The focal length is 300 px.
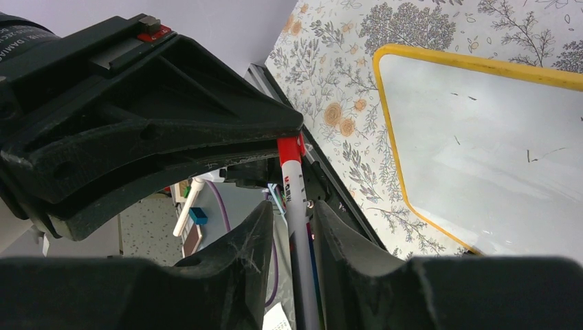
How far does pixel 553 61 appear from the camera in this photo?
27.5cm

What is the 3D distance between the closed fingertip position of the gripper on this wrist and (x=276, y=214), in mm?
436

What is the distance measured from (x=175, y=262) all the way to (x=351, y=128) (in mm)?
2158

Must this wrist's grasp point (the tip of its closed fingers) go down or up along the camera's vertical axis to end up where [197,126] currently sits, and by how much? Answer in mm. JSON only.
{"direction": "up", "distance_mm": 37}

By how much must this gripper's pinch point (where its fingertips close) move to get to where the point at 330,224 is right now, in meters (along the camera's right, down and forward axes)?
(0.014, 0.002, -0.044)

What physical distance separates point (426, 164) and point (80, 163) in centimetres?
24.2

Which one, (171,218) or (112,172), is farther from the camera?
(171,218)

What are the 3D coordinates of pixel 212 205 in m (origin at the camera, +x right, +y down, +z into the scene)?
(-0.219, 0.101, 0.798)

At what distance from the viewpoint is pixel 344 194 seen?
1.492 ft

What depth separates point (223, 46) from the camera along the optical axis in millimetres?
658

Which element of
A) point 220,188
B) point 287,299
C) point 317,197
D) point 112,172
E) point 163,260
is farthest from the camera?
point 163,260

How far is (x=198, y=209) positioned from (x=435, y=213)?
2.246 feet

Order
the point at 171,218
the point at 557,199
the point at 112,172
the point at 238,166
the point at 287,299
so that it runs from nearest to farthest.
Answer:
the point at 112,172, the point at 557,199, the point at 238,166, the point at 287,299, the point at 171,218

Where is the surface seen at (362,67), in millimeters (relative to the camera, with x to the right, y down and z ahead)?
(103, -154, 449)

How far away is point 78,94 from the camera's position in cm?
11.3

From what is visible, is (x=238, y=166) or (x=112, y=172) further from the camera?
(x=238, y=166)

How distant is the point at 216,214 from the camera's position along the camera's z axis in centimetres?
77.9

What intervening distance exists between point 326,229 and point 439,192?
0.207m

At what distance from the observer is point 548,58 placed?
0.278 metres

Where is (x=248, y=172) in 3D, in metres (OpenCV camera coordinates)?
(-0.067, 0.006, 0.438)

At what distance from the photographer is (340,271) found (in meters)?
0.062

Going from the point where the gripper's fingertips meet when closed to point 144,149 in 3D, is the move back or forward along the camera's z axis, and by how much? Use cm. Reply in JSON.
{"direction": "back", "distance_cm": 2.5}

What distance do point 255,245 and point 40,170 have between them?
0.248ft

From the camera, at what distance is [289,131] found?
163mm

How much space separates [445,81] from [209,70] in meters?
0.140

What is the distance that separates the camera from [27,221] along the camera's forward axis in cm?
13.7

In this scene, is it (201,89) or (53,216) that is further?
(201,89)
